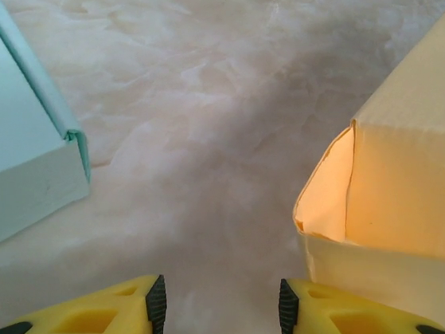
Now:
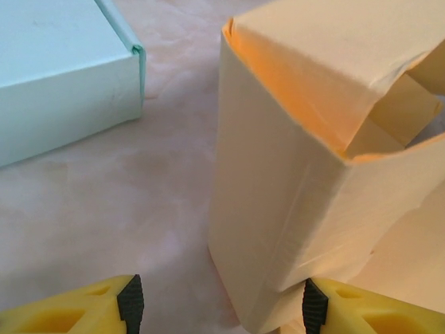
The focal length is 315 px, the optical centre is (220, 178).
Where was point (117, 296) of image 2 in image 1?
on the gripper
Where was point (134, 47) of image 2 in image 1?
[68, 132]
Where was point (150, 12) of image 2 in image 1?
[99, 44]
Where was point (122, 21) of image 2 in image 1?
[53, 93]
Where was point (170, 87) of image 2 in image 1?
[125, 147]
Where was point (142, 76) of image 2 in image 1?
[85, 157]
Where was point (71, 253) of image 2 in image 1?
out of view
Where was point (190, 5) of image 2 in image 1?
[147, 31]
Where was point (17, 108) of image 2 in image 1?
out of view
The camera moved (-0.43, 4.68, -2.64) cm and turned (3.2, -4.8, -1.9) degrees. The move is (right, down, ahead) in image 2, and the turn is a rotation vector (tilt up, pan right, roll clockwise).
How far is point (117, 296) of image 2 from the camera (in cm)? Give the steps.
In image 1: it moves with the camera, so can't triangulate
Estimated depth ≈ 7.6 cm
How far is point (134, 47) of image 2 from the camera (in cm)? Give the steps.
In image 1: (68, 132)
Lens distortion: small
With the camera's turn undone = (68, 132) rotated by (-3.2, 4.8, 1.9) degrees = (101, 147)
Shift in y = 147 - 47 = 100 px
Pixels from centre = 147 - 178 = -31 px
Depth = (focal length × move down - pixels from centre × move ahead) / shift = (315 × 4.68 - (-31) × (-2.64)) / 100 = (1474.2 - 81.84) / 100 = 1392.36 / 100 = 13.9 cm
